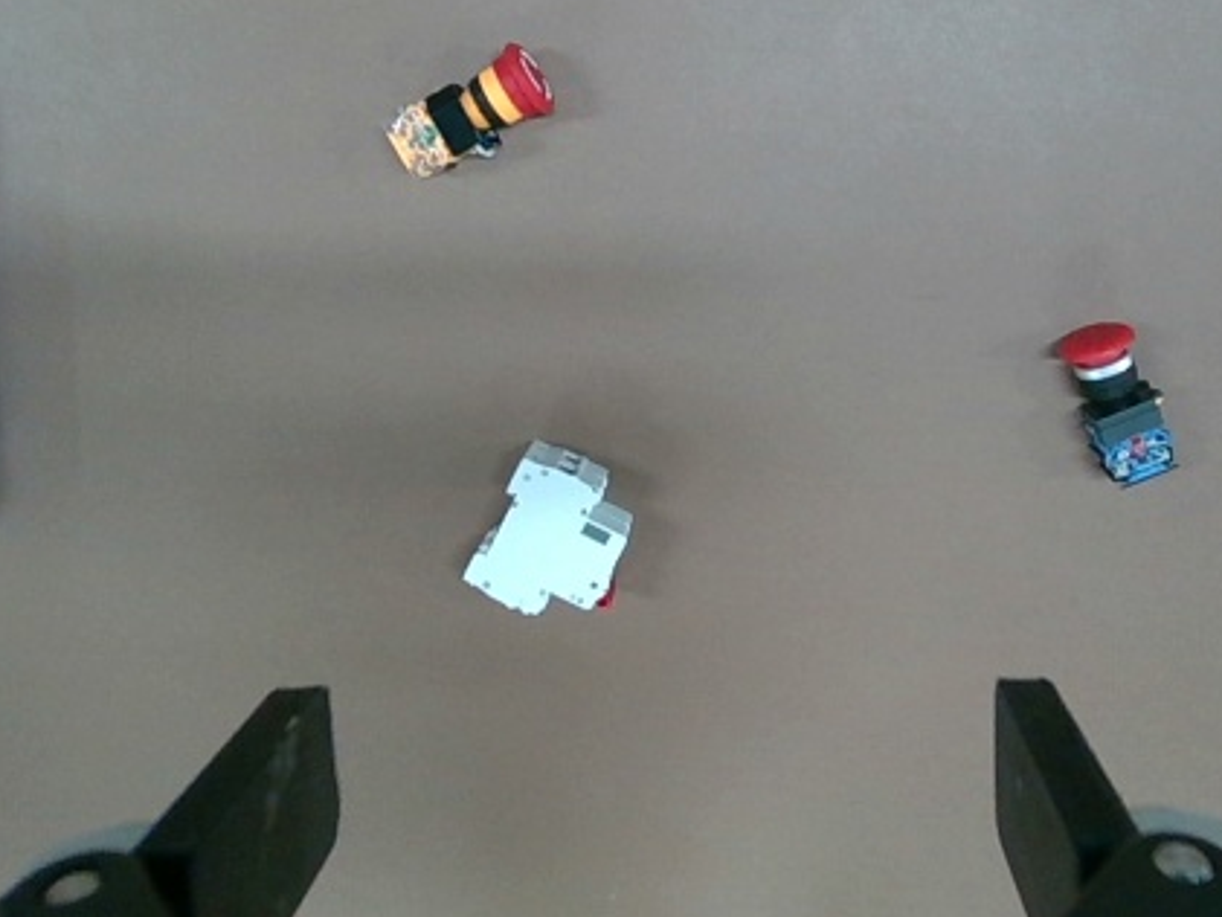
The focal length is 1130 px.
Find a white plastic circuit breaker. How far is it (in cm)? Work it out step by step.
Location: (561, 538)
Edges: (524, 610), (596, 465)
Apparent span = √((596 - 524)² + (610 - 465)²) = 162 px
Actual span ≈ 8.3 cm
Distance from the camera = focal length · actual span / apparent span = 1130 · 8.3 / 162 = 57.9 cm
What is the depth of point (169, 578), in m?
0.61
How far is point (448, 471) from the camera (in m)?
0.60
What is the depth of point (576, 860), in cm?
63.4
